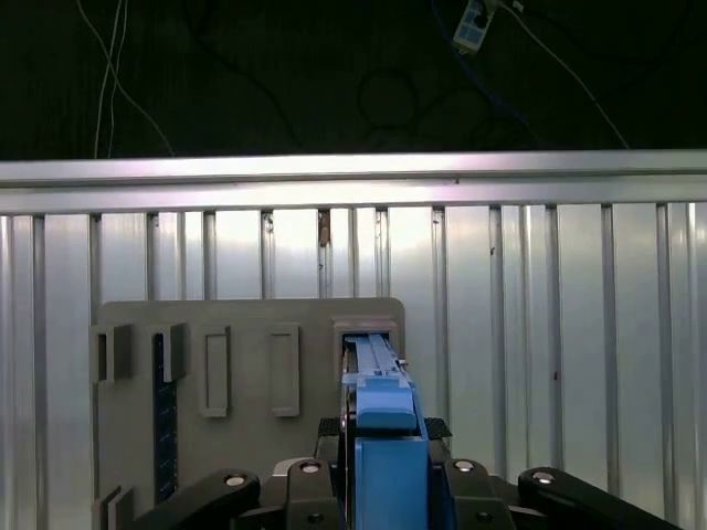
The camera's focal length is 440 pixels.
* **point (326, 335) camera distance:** 29 centimeters.
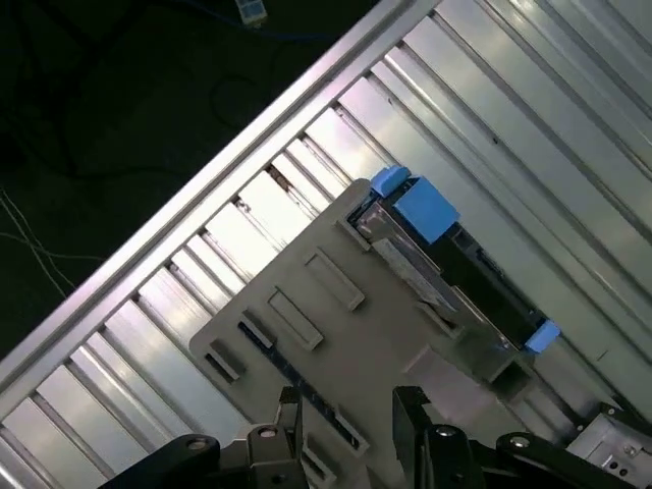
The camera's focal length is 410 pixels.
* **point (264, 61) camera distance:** 117 centimeters.
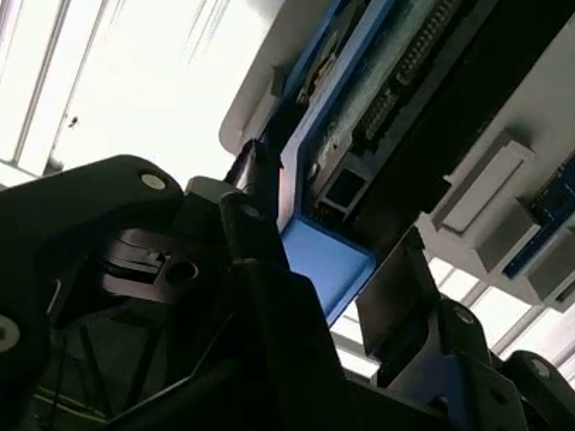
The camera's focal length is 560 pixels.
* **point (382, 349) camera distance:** 13 centimeters.
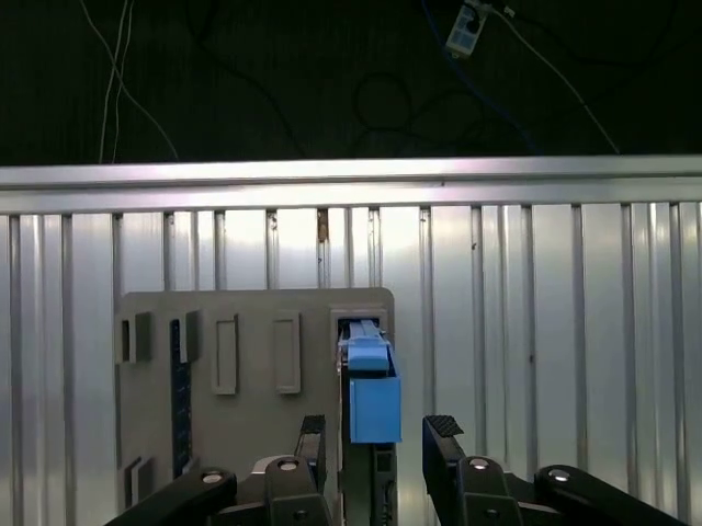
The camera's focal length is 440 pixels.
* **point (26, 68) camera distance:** 117 centimeters.
